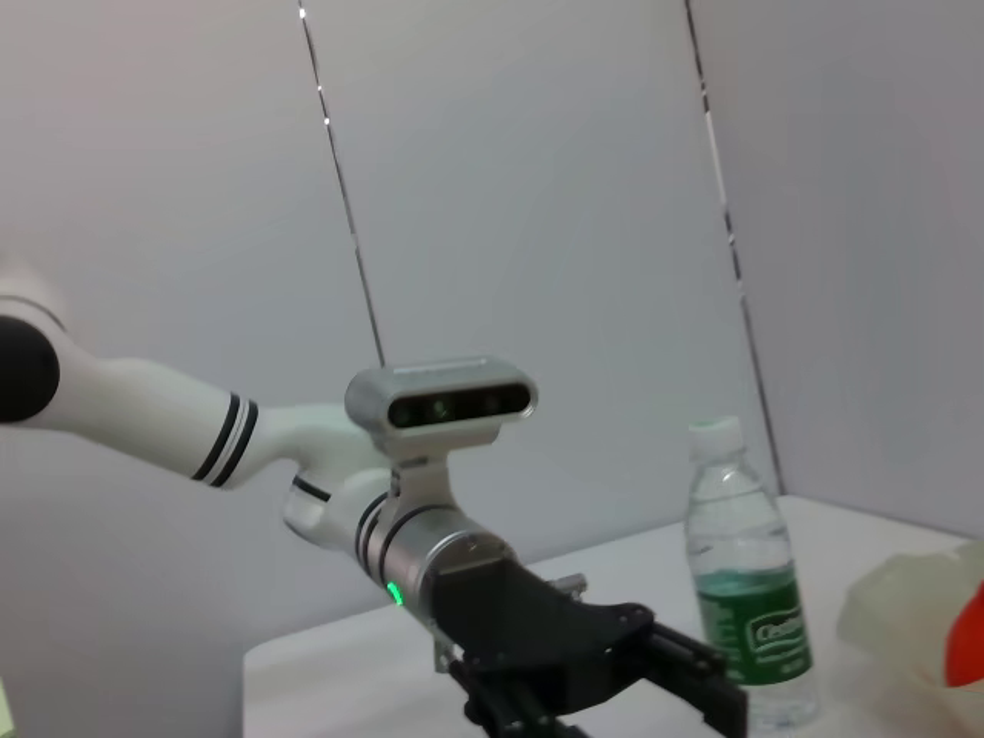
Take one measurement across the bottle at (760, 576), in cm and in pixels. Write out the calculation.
True size ≈ 5.8 cm
Edges: (695, 590), (796, 569)
Size in the image = sqrt((796 - 695)^2 + (590 - 569)^2) = 103 px
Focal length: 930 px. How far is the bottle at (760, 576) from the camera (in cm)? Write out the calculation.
Depth = focal length * true size / size in the image = 930 * 5.8 / 103 = 52.4 cm
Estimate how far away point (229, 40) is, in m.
0.88
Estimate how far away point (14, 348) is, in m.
0.49
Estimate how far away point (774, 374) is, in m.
1.00
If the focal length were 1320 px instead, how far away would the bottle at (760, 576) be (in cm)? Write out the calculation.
Depth = focal length * true size / size in the image = 1320 * 5.8 / 103 = 74.3 cm
